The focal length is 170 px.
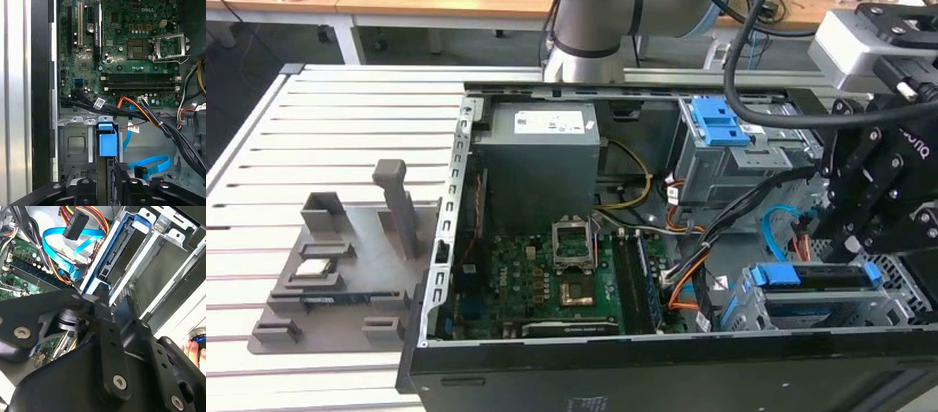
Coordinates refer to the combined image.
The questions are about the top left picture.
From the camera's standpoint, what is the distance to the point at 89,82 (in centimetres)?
34.3

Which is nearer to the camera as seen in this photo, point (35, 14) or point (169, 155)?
point (35, 14)

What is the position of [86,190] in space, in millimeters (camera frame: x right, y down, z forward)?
(-10, 52, 100)

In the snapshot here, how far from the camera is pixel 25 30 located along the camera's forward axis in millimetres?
356

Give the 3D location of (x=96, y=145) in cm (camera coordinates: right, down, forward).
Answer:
(-0.8, 5.2, 20.6)

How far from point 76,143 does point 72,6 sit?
0.280 metres

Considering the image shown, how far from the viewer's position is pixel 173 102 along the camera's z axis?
357mm

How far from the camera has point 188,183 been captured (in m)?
0.330

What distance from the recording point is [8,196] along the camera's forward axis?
0.344m

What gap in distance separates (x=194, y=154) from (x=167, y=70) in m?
0.173

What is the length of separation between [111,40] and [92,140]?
22.7cm

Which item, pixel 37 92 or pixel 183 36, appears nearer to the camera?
pixel 37 92

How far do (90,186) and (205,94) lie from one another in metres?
0.309

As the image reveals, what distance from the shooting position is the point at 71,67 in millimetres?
340

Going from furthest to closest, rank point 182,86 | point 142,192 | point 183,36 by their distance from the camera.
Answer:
point 182,86, point 183,36, point 142,192

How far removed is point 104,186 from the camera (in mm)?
205

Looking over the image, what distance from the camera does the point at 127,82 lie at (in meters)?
0.343
